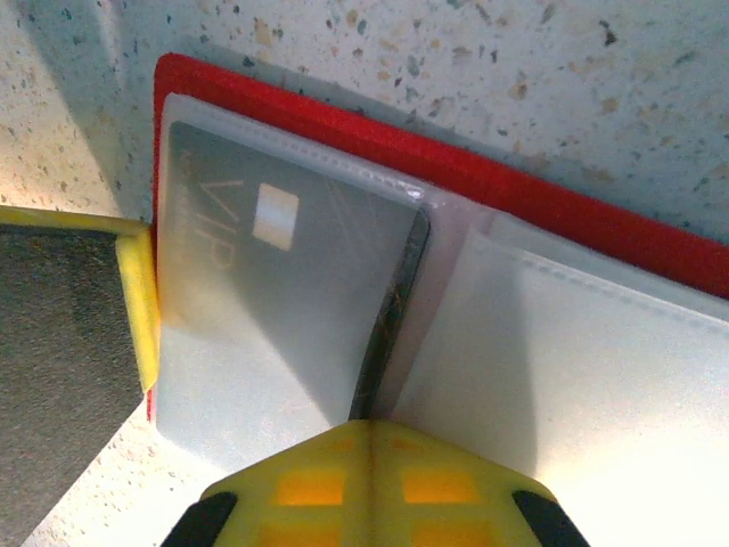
Please tell me whether the point at (x=64, y=505) or the red folder located at (x=547, y=205) is farther from the camera.
(A) the point at (x=64, y=505) (B) the red folder located at (x=547, y=205)
Answer: A
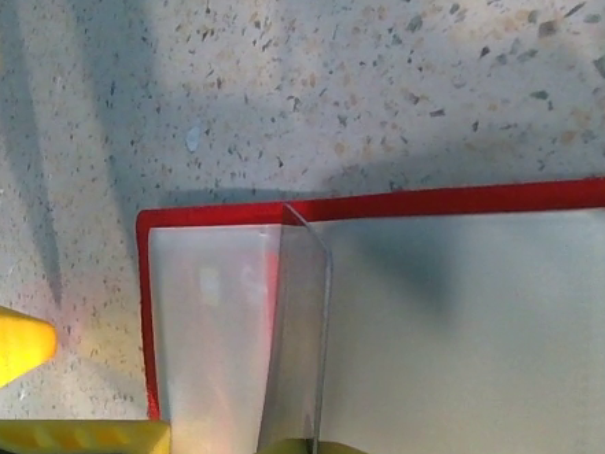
Please tell me whether the point at (x=26, y=262) or the thin credit card located at (x=302, y=335) is farther from the camera.
(A) the thin credit card located at (x=302, y=335) (B) the point at (x=26, y=262)
Answer: B
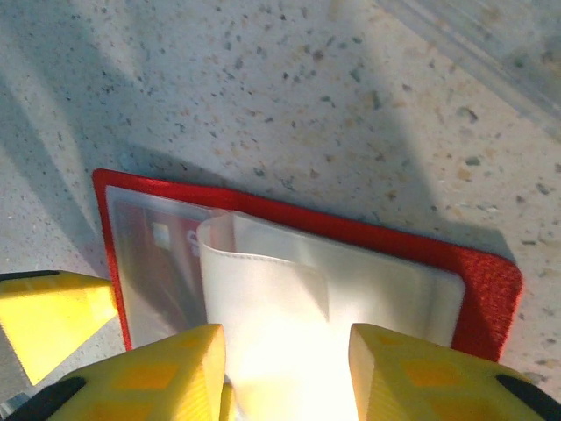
Please tell me whether the point at (x=330, y=73) or the point at (x=30, y=290) is farther from the camera.
(A) the point at (x=330, y=73) (B) the point at (x=30, y=290)
Answer: B
